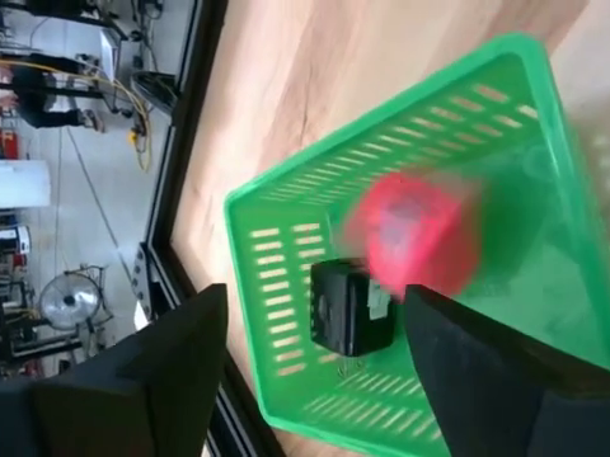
What width must the gripper clear to close on the black plug block? Round it.
I'd say 4cm.
Estimate the distance between the camera and the black plug block. Round it.
Maybe 19cm.
What's the distance to the green bin from the camera position? Round it.
14cm from the camera.
